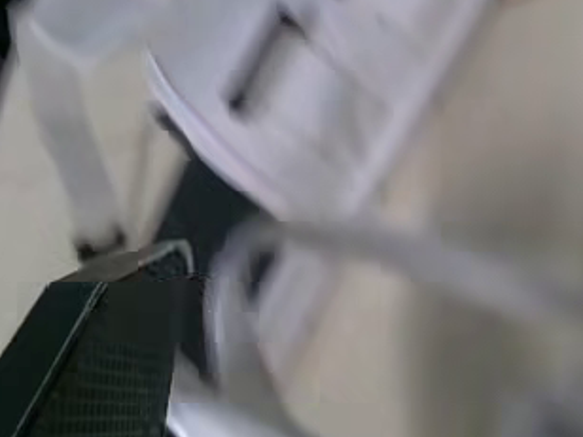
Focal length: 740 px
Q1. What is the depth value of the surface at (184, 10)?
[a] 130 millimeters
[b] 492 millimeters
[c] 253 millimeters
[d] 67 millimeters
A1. c

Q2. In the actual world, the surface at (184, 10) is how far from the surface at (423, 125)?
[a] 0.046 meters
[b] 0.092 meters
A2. b

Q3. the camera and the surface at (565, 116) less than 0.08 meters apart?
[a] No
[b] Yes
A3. a

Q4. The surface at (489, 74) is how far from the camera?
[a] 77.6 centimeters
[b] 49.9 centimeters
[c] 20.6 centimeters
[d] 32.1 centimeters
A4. c

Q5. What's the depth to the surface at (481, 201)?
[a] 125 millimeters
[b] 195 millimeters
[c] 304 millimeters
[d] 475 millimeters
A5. b

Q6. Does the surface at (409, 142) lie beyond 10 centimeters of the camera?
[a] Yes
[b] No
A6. a

